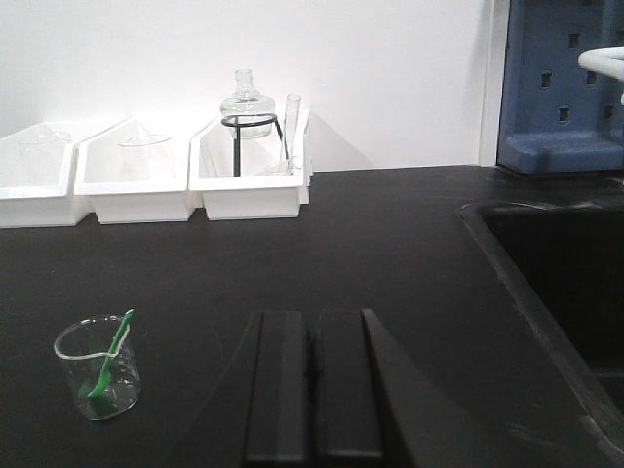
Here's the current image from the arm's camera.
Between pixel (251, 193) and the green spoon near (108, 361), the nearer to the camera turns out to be the green spoon near (108, 361).
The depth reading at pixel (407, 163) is 84.3 cm.
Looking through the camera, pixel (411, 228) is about 61.0 cm away.
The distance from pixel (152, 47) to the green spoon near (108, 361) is 60.5 cm.
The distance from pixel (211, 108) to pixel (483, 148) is 46.7 cm.
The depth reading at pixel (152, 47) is 79.0 cm.
